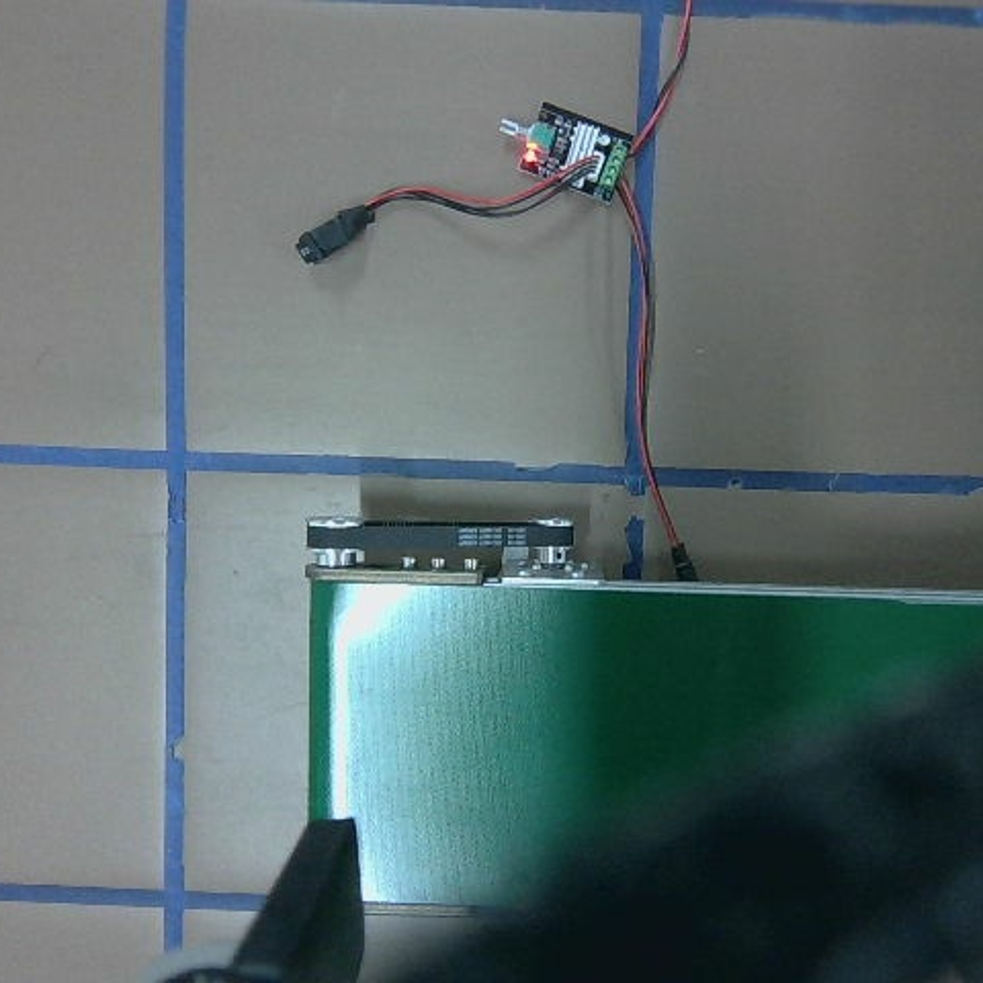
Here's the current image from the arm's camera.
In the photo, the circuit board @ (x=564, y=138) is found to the left of the gripper.
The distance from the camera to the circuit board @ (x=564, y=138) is 18.8 inches.
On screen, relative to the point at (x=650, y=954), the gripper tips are higher.
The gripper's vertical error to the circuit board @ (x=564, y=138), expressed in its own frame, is 7.9 inches up.
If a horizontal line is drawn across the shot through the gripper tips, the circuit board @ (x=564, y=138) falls above it.
